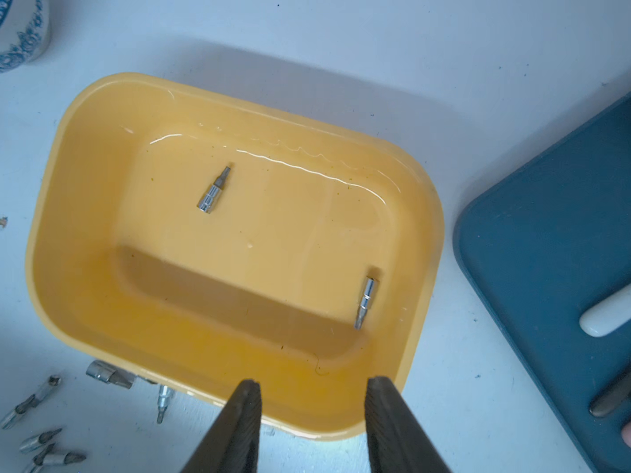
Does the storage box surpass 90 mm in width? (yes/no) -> Yes
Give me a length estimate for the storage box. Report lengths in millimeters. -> 252 mm
